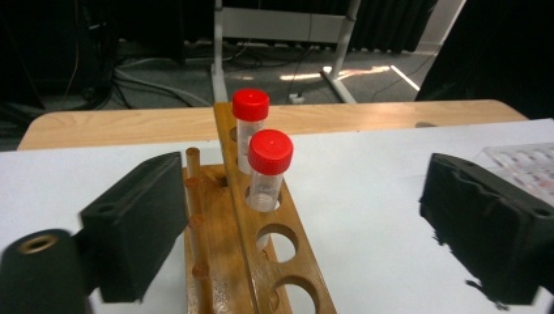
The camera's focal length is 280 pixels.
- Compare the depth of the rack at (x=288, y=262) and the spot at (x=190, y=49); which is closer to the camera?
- The rack at (x=288, y=262)
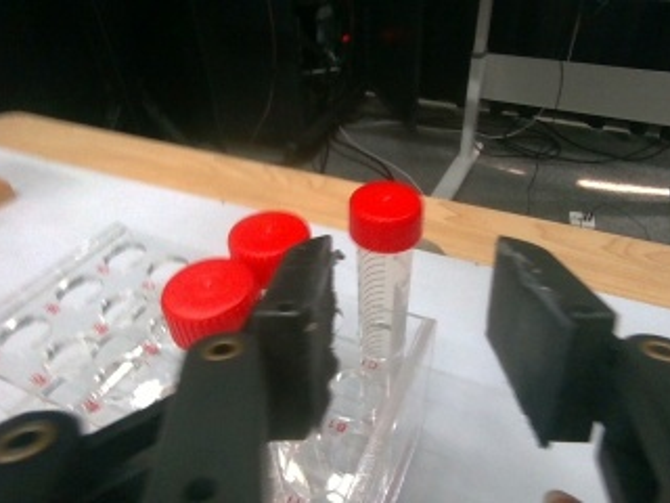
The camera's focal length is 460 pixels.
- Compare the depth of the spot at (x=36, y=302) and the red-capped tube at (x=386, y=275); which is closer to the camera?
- The red-capped tube at (x=386, y=275)
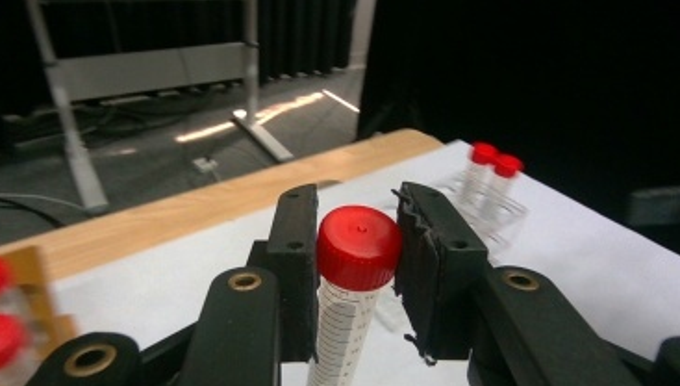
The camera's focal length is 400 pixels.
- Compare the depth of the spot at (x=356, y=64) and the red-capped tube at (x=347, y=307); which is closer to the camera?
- The red-capped tube at (x=347, y=307)
